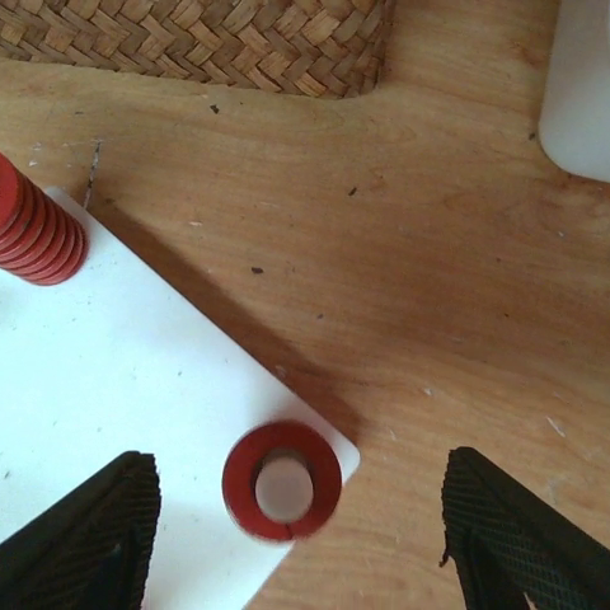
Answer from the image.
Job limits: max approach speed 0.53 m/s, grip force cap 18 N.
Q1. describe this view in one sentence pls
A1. A wrist camera looks down past two black gripper fingers at a white board with a red ring around a pale peg and a stack of red discs, with a woven item and a whitish object near the edges.

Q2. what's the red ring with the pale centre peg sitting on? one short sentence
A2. It's on the corner of the flat white board.

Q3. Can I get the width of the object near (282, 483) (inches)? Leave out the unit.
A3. 1.2

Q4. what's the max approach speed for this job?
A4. 0.53 m/s

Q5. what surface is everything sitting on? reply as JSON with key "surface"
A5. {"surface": "wooden tabletop"}

